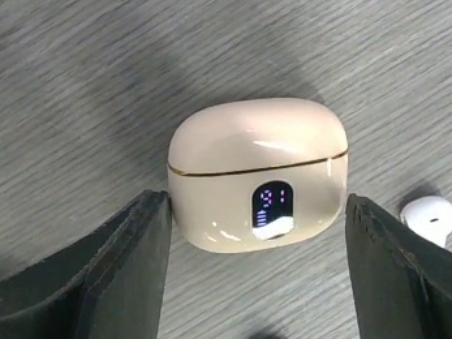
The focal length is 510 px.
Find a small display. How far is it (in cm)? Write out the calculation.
Location: (272, 200)
Edges: (253, 210), (292, 210)
Size in pixels = 292 - 253 = 39 px
Real size ≈ 1.1 cm
Depth = focal length × real size / size in pixels = 510 × 1.1 / 39 = 14.4 cm
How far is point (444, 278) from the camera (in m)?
0.083
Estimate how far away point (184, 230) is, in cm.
14.7
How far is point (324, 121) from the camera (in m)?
0.144
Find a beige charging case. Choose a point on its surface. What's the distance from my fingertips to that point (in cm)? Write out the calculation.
Where the fingertips would meet: pixel (258, 203), depth ≈ 14.9 cm
Beige charging case: pixel (258, 167), depth ≈ 13.8 cm
Forward = object depth - fingertip depth = 13.8 - 14.9 = -1.1 cm
Right of the fingertips ≈ 0.0 cm
Down from the fingertips ≈ -1.1 cm
Total distance = √(forward² + right² + down²) = √((-1.1)² + 0.0² + (-1.1)²) = 1.6 cm
